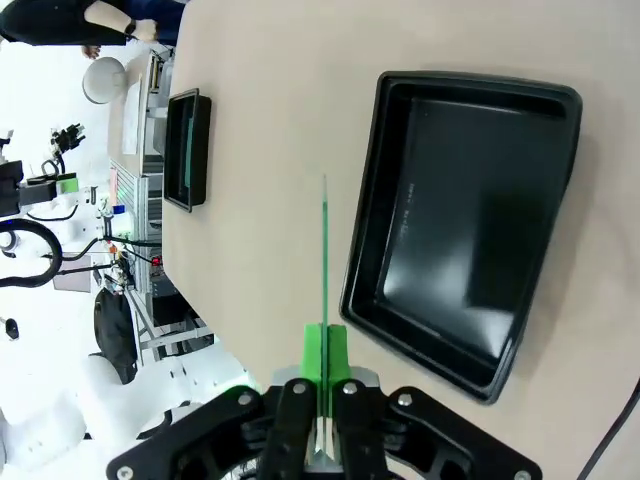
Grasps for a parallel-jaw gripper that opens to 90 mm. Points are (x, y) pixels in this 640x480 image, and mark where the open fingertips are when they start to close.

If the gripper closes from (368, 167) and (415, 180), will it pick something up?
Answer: Yes

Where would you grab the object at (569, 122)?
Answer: [[523, 248], [567, 264]]

